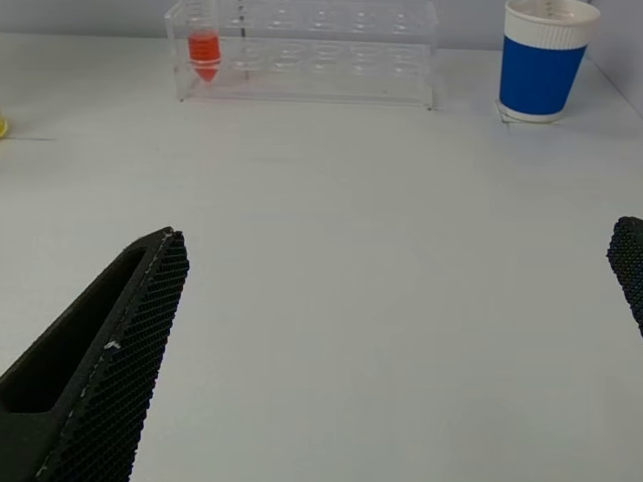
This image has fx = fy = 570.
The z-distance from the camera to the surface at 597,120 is 0.50 m.
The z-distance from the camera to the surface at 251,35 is 0.69 m.
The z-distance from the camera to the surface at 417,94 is 0.53 m.
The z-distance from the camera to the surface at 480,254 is 0.35 m.
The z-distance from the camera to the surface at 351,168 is 0.43 m.
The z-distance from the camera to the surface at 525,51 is 0.46 m.
